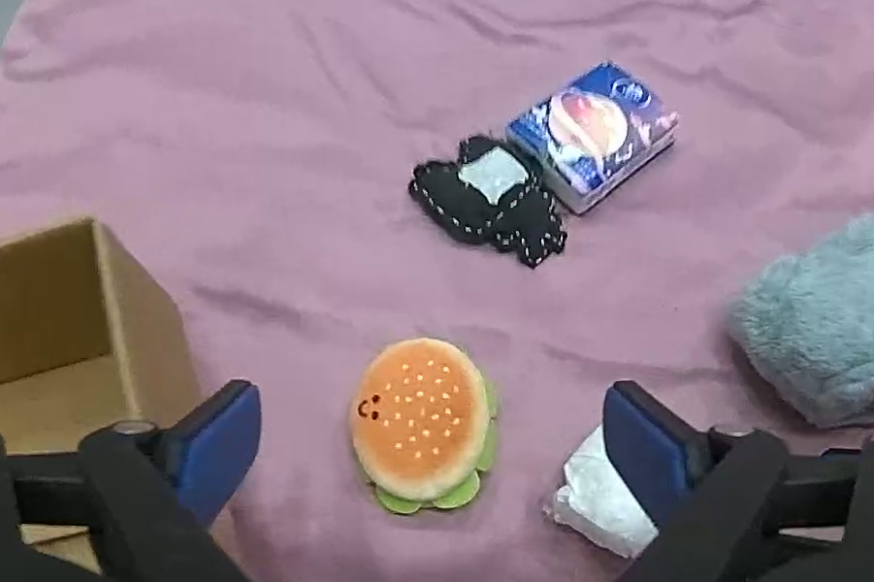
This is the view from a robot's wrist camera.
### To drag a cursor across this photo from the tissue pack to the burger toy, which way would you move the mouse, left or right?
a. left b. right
a. left

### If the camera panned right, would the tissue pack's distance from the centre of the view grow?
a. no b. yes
a. no

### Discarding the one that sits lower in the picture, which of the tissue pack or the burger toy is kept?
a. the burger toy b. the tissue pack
b. the tissue pack

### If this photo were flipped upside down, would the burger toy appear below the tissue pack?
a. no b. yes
a. no

